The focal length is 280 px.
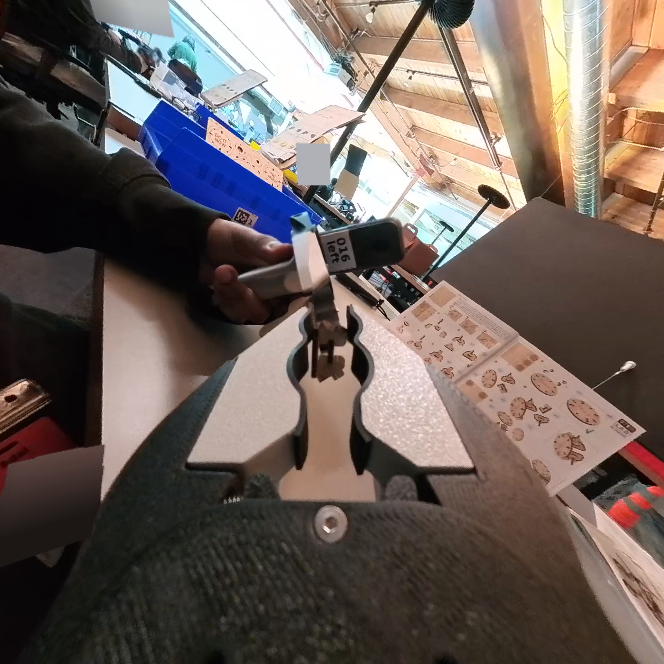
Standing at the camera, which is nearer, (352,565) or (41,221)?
(352,565)

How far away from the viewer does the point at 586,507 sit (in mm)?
490

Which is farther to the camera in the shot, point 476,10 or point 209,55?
point 209,55

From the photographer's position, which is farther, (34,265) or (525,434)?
(34,265)

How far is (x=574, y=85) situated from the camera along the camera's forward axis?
2.221 m

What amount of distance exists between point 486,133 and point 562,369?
211.35 inches

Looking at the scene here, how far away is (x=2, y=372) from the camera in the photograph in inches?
8.05

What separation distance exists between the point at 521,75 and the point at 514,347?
11.532 feet

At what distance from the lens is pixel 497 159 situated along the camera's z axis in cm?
469.2

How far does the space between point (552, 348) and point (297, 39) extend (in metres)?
6.790

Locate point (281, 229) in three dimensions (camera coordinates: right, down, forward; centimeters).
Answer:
(-10.0, -20.2, 55.1)

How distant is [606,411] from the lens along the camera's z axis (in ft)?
1.214

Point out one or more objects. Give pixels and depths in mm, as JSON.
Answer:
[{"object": "blue bin", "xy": [222, 176], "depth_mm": 436}, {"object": "small light-wood assembly", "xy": [329, 332], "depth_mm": 132}, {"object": "thin white-tipped stick", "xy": [614, 374], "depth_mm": 387}, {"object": "black mat", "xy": [556, 287], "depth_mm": 483}]

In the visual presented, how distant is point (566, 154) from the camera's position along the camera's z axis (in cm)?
326.9

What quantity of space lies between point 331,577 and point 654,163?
5214mm

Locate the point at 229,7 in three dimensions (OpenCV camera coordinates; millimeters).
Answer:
(-1598, -5065, 4343)

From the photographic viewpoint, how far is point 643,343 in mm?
400

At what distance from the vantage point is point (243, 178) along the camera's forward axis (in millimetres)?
451
